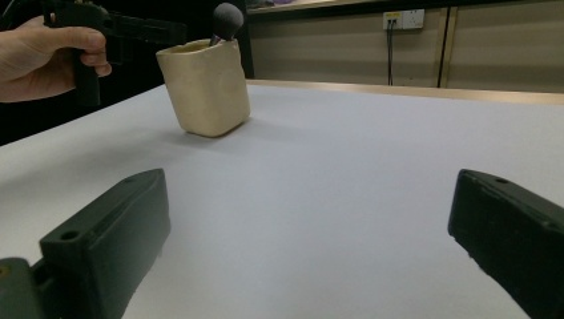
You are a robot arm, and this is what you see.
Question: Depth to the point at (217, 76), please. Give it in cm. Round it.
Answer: Roughly 34 centimeters from the viewpoint.

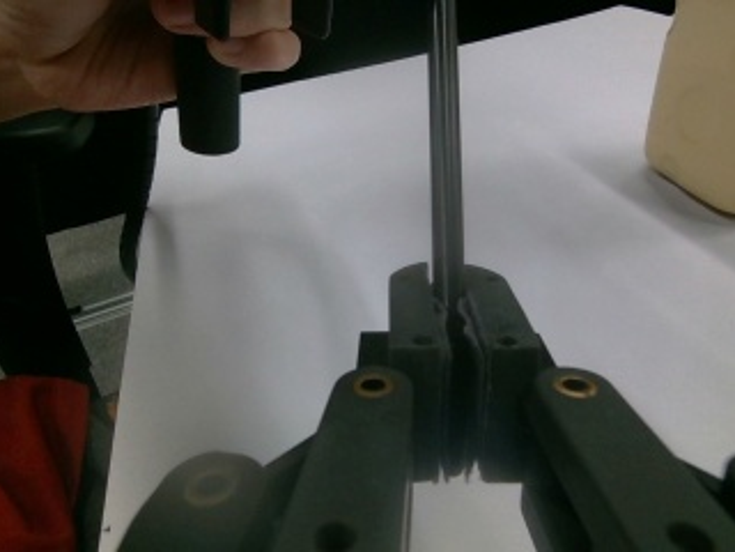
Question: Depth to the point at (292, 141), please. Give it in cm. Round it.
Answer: Roughly 39 centimeters from the viewpoint.

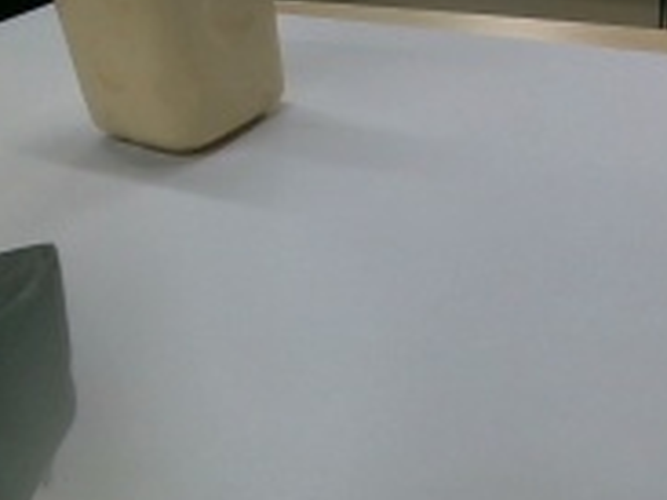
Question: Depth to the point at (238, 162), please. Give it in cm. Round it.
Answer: Roughly 37 centimeters from the viewpoint.

